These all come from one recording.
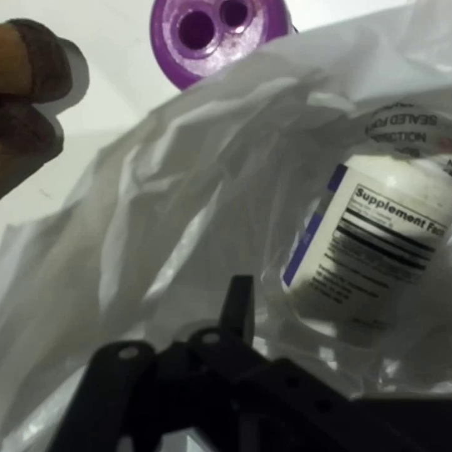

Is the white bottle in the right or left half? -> right
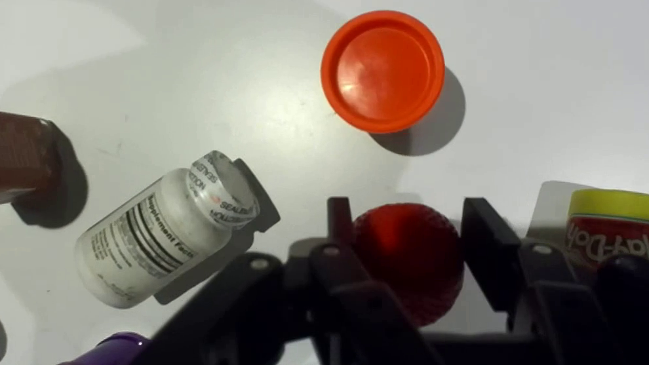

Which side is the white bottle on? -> left
